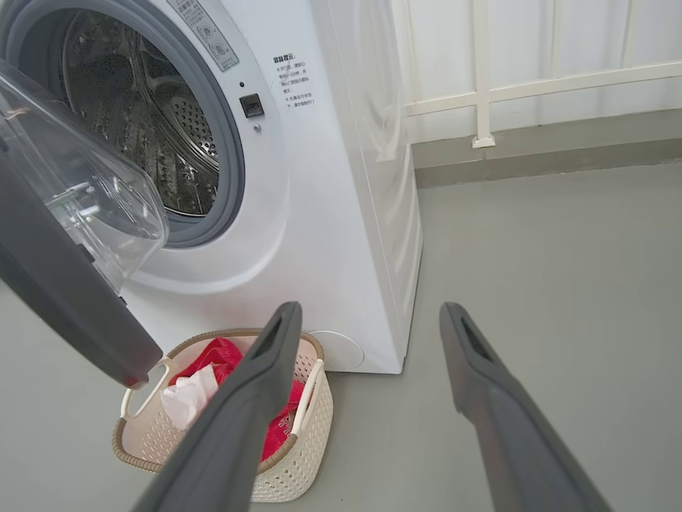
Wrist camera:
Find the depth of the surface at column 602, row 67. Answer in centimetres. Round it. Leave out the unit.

109

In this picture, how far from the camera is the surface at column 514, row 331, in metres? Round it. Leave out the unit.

0.64

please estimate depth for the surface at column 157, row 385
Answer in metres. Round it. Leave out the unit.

0.58

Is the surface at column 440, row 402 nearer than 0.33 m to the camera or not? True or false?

False.

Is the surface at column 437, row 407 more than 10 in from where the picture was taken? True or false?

True.

